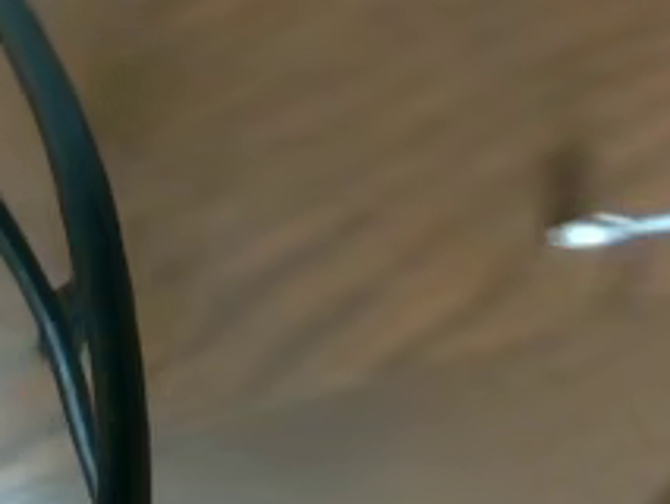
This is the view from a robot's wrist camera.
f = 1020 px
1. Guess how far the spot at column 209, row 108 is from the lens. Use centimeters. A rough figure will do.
31 centimetres.
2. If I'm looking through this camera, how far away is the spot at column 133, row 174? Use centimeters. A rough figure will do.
30 centimetres.
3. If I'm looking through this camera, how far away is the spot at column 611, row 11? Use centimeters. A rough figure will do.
33 centimetres.
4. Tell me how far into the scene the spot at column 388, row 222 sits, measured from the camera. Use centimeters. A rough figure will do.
32 centimetres.
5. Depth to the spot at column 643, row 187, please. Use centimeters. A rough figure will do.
34 centimetres.
